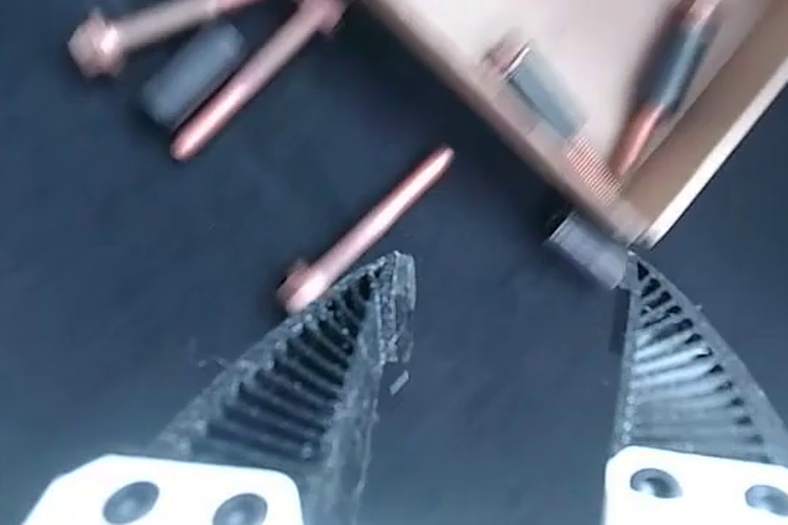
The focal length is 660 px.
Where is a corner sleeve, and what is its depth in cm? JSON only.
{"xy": [585, 244], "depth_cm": 25.5}
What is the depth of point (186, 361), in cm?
23.7
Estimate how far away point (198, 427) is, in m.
0.09
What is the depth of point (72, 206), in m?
0.23
